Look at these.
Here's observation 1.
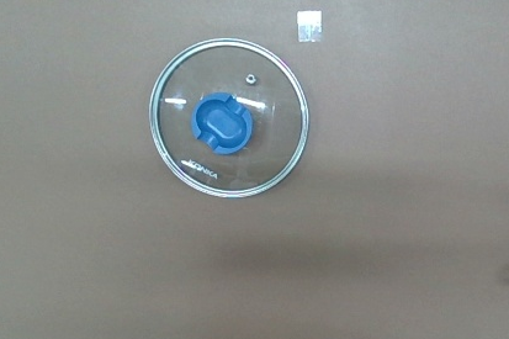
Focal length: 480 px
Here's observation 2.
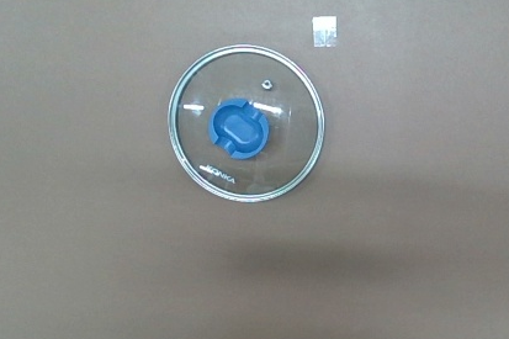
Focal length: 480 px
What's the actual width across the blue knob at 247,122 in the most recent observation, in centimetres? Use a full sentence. The blue knob at 247,122 in the most recent observation measures 6.2 cm across.
